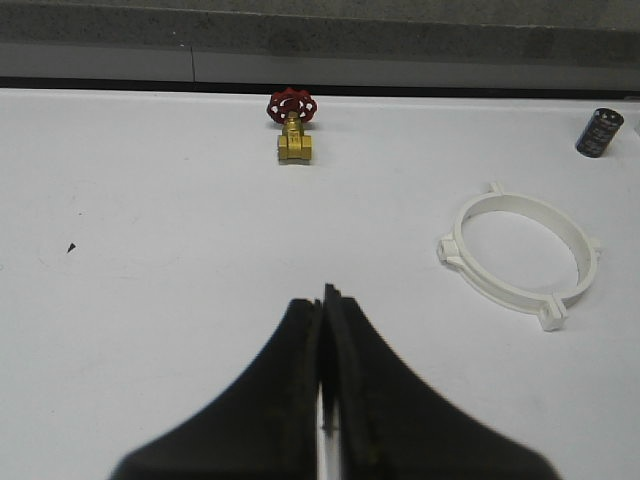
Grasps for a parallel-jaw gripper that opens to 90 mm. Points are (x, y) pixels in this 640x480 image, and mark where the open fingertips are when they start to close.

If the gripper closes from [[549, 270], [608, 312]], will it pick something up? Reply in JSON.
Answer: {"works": true}

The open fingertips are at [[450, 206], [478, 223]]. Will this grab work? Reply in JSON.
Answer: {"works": true}

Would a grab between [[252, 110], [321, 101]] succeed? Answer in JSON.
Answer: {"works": false, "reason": "slips"}

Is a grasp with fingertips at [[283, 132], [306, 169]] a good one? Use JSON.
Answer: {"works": false, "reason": "finger_hits_object"}

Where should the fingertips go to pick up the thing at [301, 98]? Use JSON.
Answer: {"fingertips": [[271, 134], [309, 132]]}

